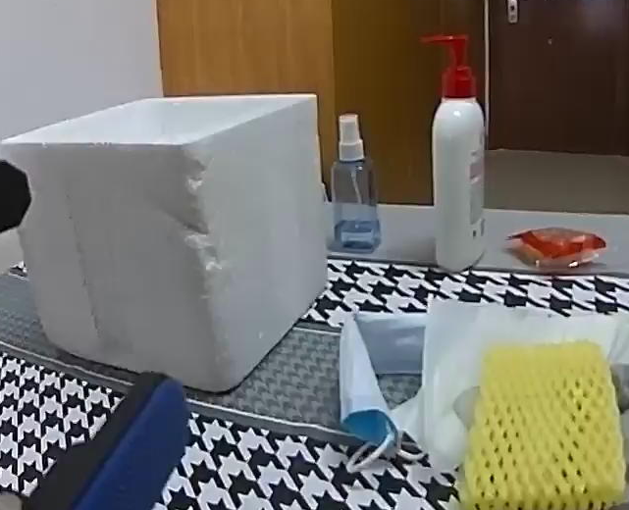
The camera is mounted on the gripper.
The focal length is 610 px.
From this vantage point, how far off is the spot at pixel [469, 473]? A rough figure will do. 24 cm or so.
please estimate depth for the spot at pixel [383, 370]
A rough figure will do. 38 cm or so.
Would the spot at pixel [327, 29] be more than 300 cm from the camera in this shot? No.
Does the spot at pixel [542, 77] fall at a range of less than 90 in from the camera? No.
